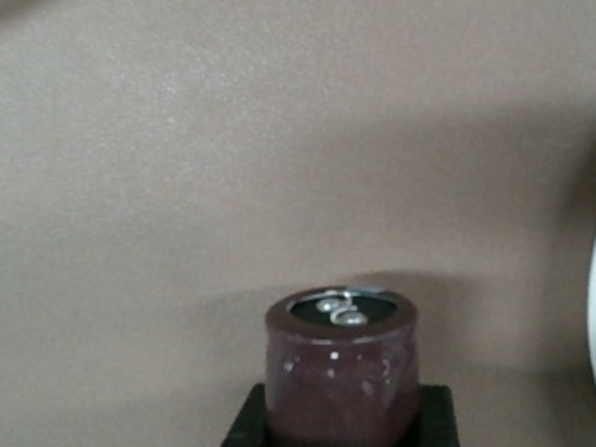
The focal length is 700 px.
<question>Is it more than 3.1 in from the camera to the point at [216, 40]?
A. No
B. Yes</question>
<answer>B</answer>
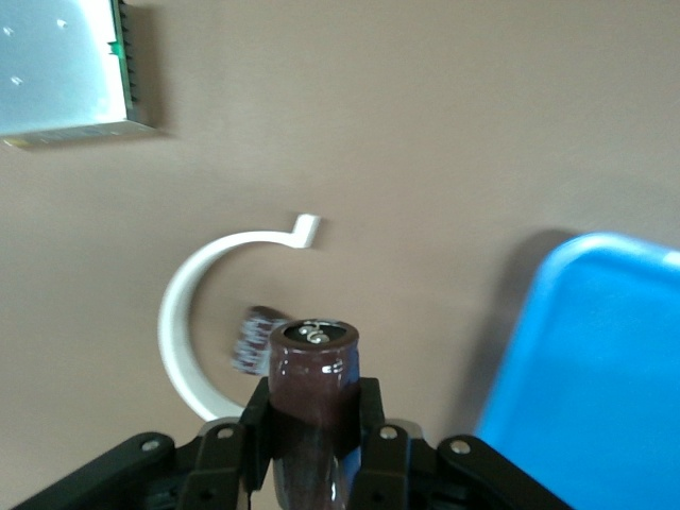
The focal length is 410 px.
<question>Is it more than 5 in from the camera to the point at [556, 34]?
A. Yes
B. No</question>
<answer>A</answer>
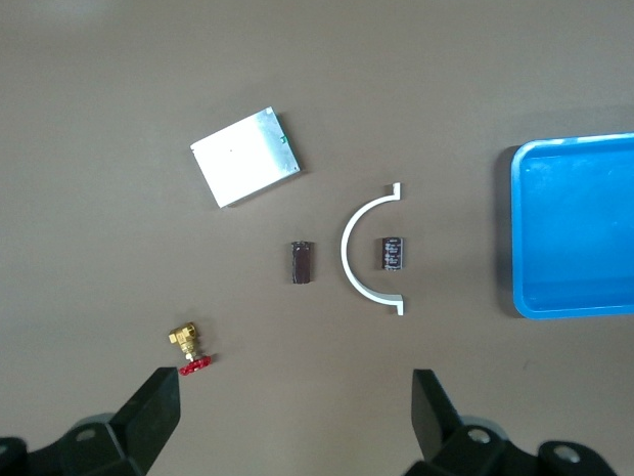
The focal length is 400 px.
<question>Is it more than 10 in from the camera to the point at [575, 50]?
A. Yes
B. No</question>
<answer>A</answer>
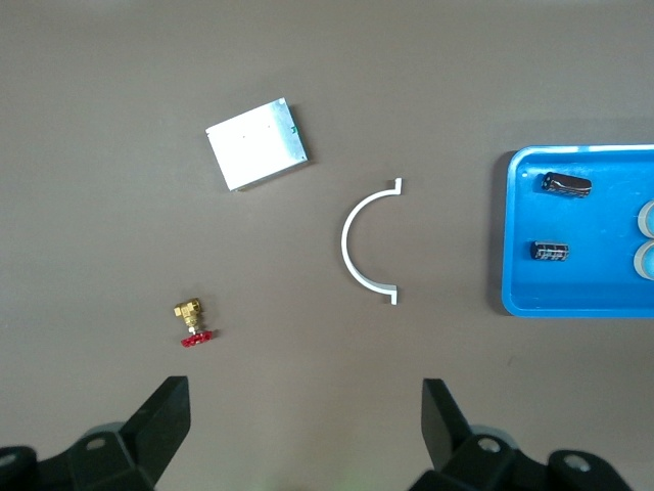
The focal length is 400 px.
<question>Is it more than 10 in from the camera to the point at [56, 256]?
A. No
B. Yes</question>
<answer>B</answer>
